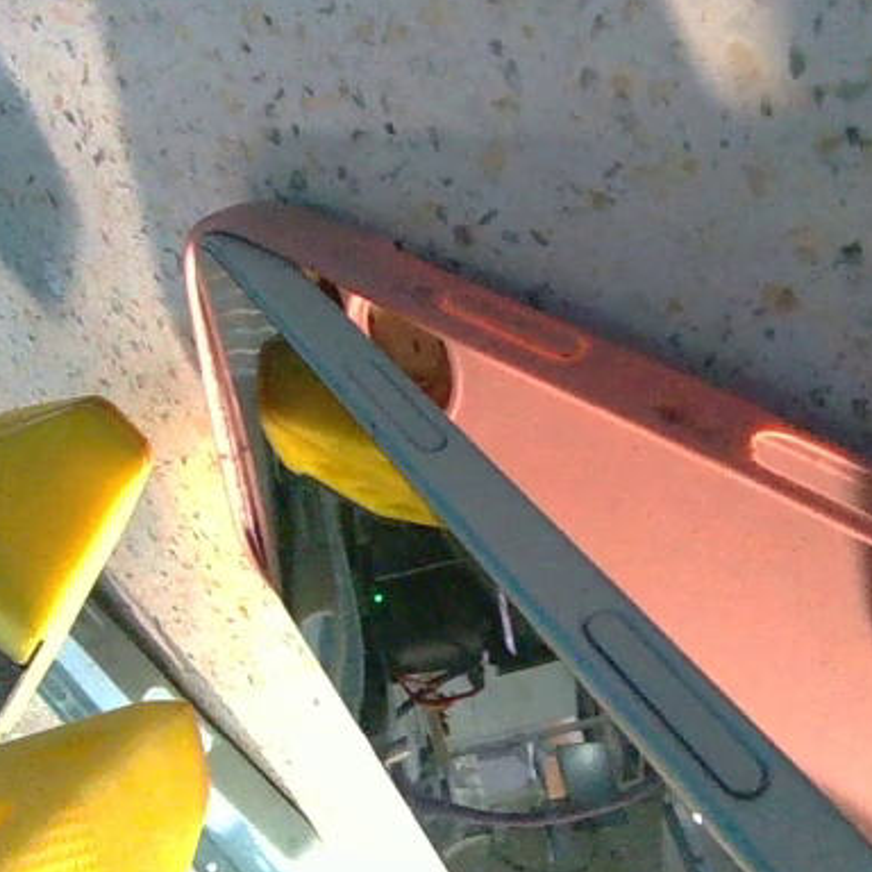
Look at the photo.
### The gripper tips — how far from the pink phone case at (843,593)?
approximately 3.4 cm

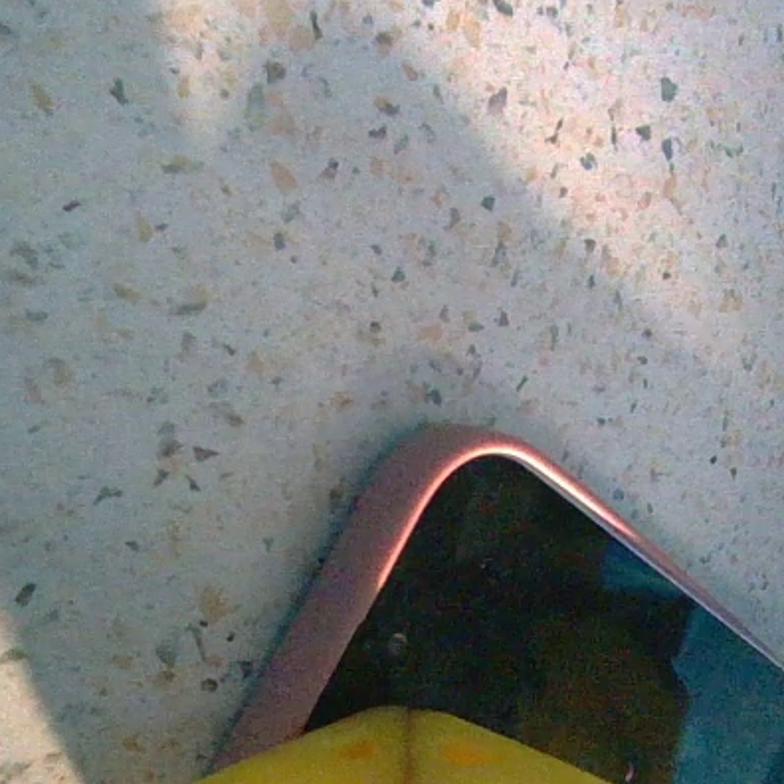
### The gripper tips — how far from the phone at (484,590)?
approximately 2.2 cm

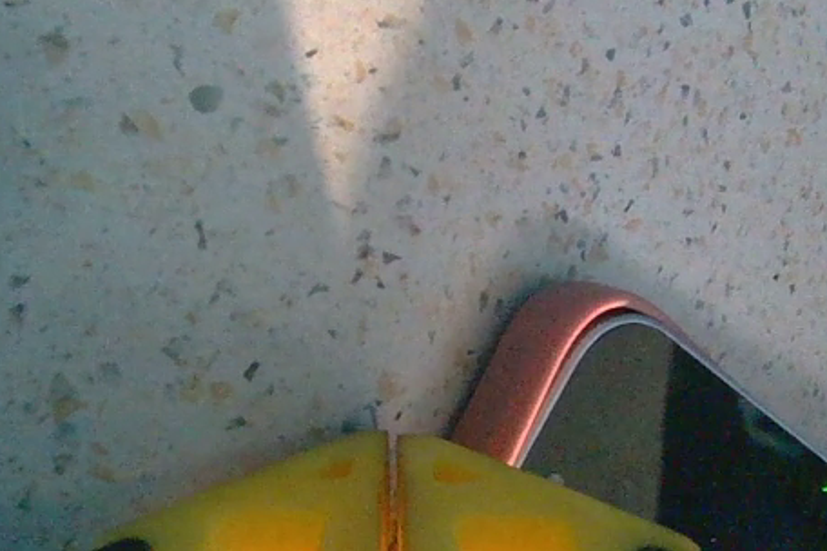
### The gripper tips — how far from the phone at (597,399)?
approximately 3.4 cm

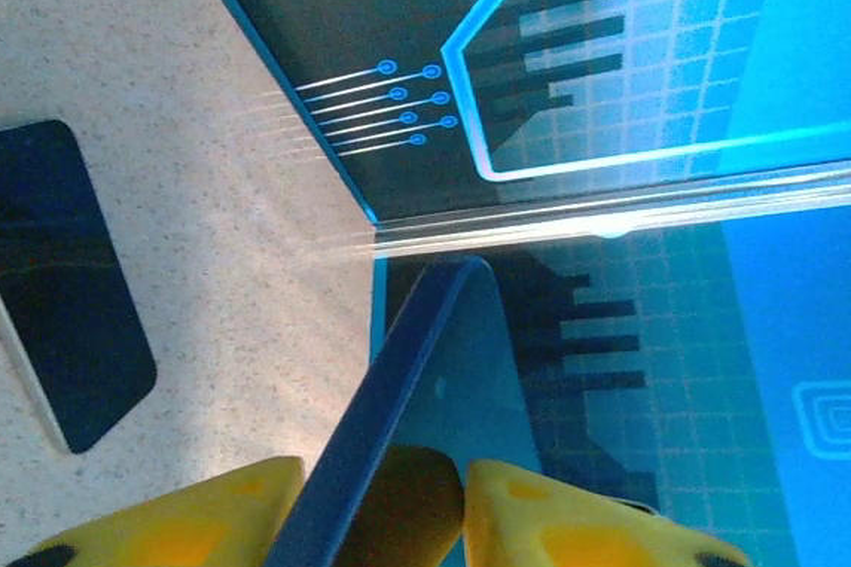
### The gripper tips — how far from the phone at (26,213)?
approximately 22.4 cm

